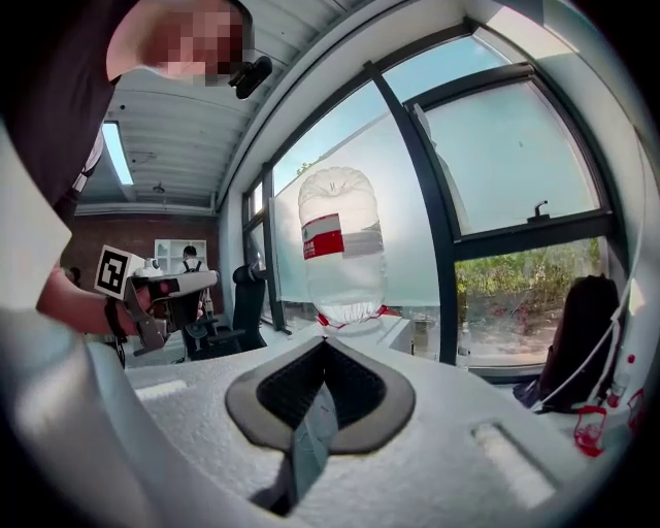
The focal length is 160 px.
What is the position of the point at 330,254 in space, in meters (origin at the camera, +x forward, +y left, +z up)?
(0.368, -0.008, 0.020)

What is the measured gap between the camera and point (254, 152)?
5.222 ft

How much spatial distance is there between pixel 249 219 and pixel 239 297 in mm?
1683

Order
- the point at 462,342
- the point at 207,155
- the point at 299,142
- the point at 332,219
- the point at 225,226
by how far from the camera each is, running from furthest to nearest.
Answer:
1. the point at 225,226
2. the point at 207,155
3. the point at 299,142
4. the point at 462,342
5. the point at 332,219

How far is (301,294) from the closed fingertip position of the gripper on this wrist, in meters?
1.42

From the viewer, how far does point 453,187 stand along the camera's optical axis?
22.05 inches

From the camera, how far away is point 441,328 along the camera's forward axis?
0.57 metres

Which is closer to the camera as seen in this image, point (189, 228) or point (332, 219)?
point (332, 219)

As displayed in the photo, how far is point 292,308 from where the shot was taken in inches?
64.80

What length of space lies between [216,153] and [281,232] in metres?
1.68

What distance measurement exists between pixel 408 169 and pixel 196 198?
3962 mm

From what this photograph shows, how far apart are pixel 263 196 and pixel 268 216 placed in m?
0.30

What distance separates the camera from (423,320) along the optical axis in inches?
28.76

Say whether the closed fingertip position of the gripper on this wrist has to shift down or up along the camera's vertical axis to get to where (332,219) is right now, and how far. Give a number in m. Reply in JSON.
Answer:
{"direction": "up", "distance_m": 0.158}

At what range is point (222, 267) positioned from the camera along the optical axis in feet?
9.17

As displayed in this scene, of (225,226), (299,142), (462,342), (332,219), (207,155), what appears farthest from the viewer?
(225,226)

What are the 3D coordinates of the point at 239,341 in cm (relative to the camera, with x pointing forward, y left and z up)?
(112.3, 73.2, -66.4)

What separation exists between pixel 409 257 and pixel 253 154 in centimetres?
210.7

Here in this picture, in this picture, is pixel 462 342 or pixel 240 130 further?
pixel 240 130

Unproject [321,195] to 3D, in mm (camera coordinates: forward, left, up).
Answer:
(377, 15, 172)

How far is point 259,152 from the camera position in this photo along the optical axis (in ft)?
5.29

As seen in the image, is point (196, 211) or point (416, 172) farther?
point (196, 211)

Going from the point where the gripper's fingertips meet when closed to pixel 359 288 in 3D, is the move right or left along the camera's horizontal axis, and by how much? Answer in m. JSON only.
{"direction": "right", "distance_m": 0.083}

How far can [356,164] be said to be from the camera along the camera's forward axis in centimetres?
95.0

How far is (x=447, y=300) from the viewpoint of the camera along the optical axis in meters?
0.57

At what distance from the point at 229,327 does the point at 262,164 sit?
10.230ft

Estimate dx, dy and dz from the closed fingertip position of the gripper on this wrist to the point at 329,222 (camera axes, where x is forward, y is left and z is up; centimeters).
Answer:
(26.1, -1.2, 15.1)
